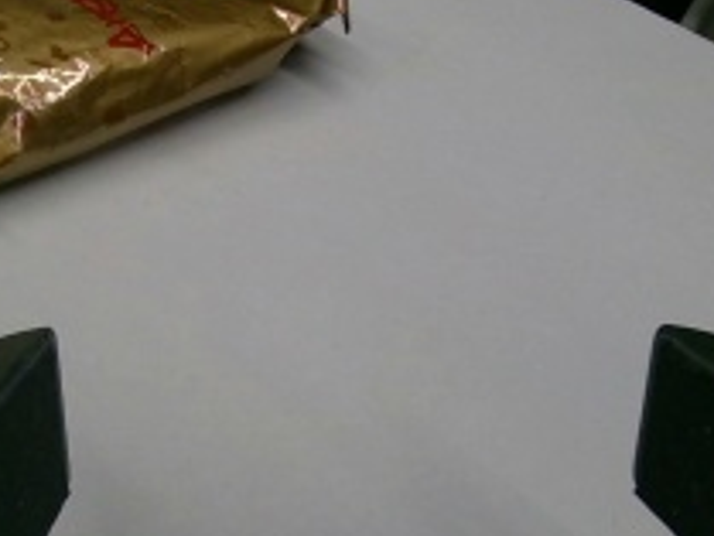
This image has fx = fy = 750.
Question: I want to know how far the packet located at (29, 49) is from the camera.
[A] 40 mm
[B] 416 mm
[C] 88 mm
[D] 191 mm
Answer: D

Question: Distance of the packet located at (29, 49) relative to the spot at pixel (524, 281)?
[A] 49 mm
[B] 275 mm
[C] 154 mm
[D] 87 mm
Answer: C

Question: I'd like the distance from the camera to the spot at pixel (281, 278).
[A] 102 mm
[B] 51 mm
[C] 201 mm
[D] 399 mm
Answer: C

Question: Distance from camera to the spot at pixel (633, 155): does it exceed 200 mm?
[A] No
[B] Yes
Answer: B

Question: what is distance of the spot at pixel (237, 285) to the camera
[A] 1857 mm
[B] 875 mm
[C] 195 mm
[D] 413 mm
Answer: C

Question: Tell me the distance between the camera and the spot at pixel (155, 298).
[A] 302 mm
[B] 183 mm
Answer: B

